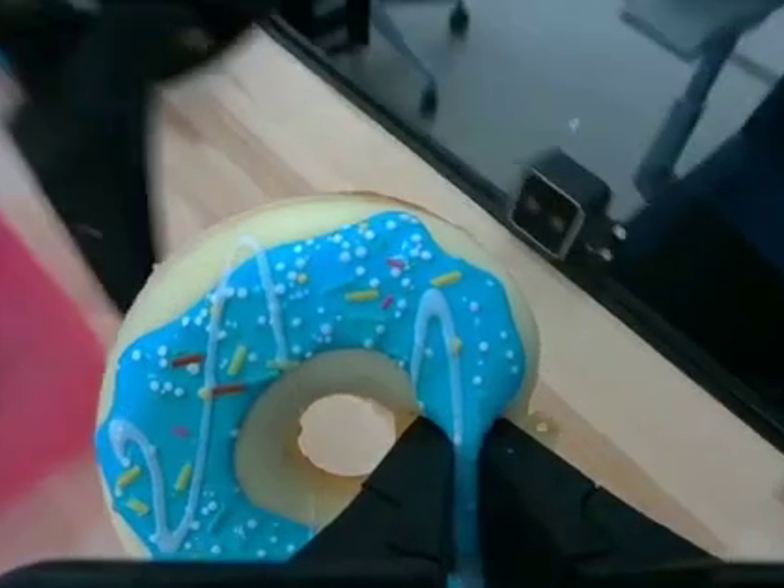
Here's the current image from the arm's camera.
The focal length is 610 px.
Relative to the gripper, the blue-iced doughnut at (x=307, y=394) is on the left.
